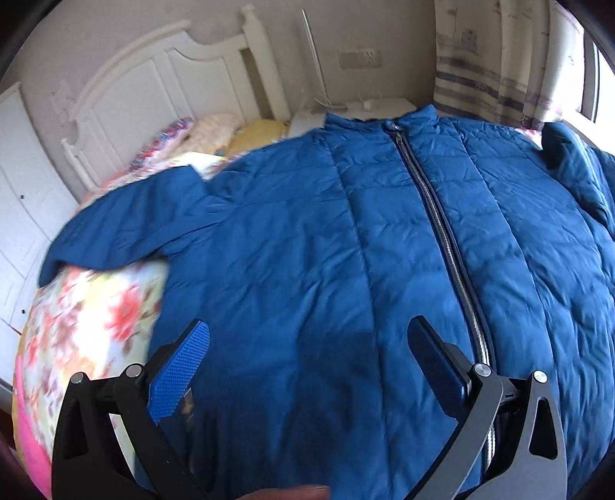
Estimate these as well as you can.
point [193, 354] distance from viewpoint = 9.0 centimetres
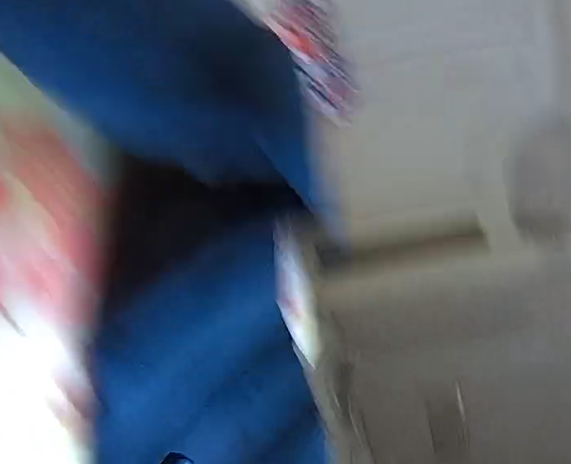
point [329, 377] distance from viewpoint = 96.6 centimetres
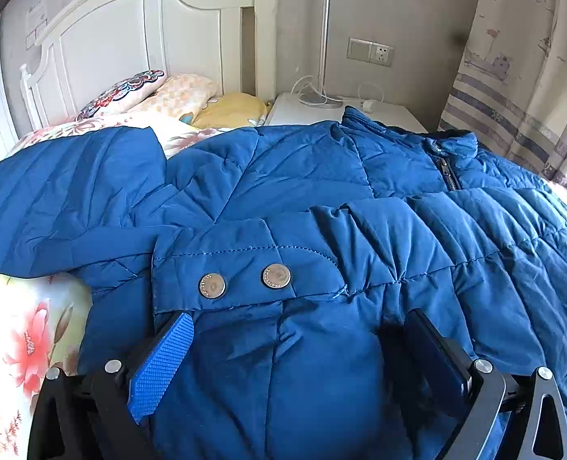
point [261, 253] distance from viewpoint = 12.1 centimetres
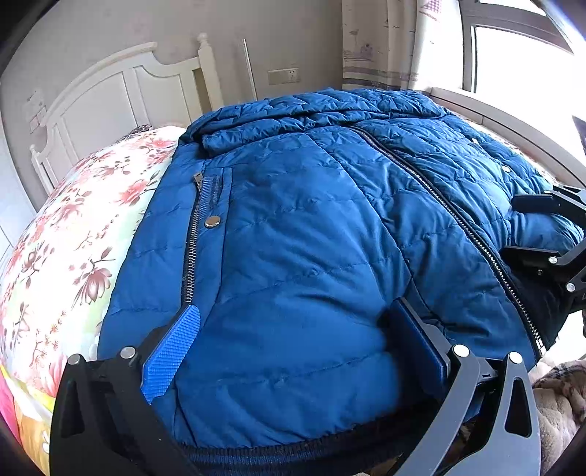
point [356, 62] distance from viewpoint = 74.6 centimetres
